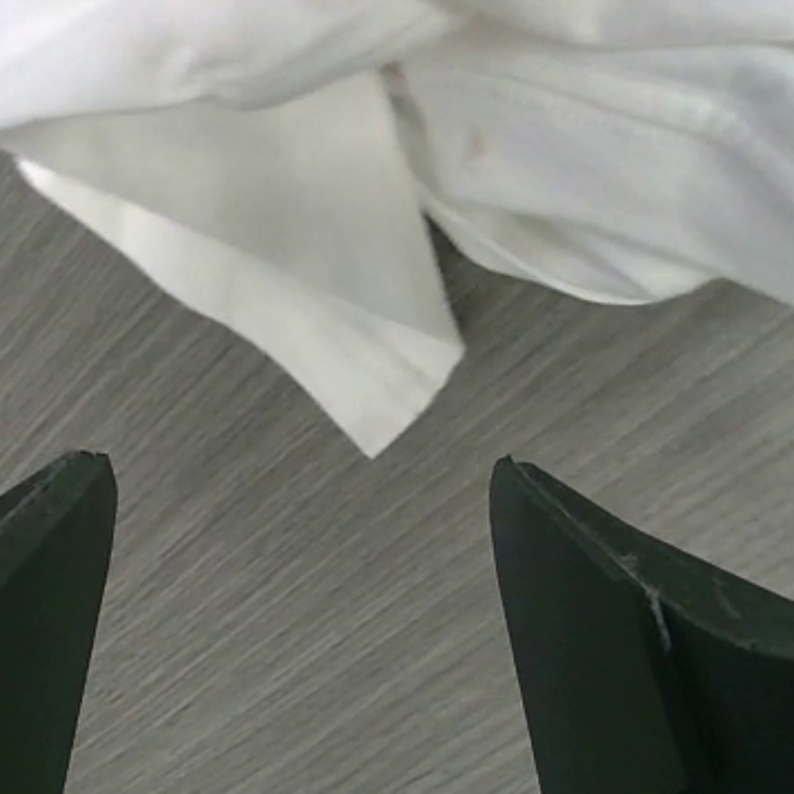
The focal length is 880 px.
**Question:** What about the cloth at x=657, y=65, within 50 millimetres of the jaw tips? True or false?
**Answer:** False.

